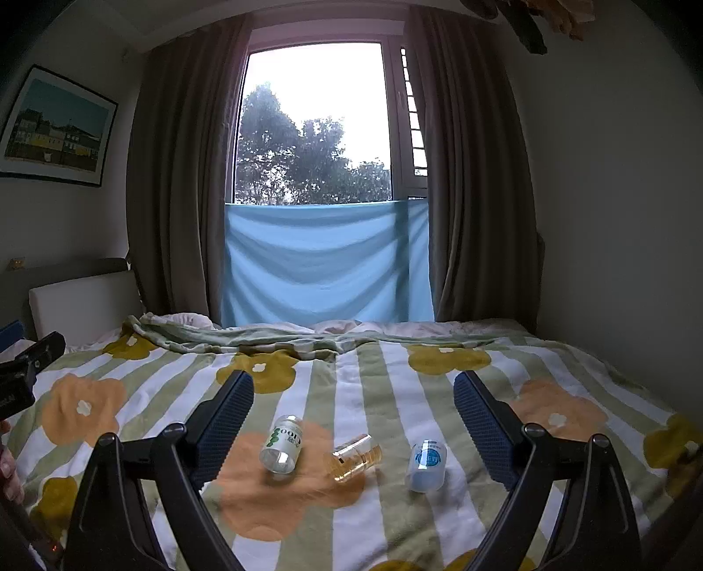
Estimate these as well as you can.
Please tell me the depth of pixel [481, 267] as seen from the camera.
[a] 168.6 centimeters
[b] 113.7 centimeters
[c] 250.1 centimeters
[b] 113.7 centimeters
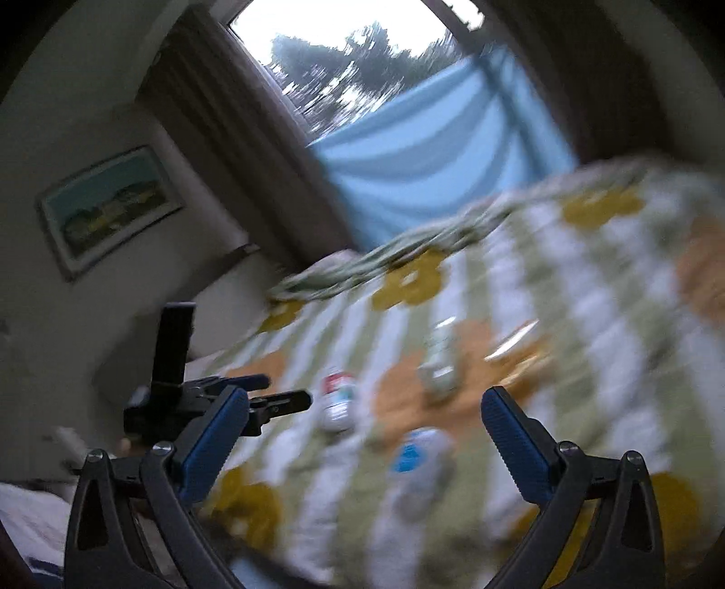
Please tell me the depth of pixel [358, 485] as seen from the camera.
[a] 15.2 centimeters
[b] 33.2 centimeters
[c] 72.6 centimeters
[b] 33.2 centimeters
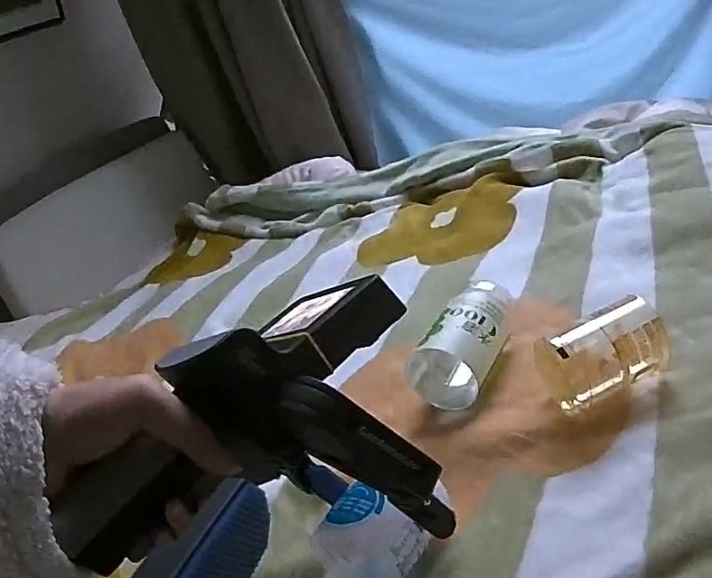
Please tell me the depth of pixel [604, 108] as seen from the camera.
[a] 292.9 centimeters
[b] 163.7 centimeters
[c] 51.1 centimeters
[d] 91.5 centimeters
[d] 91.5 centimeters
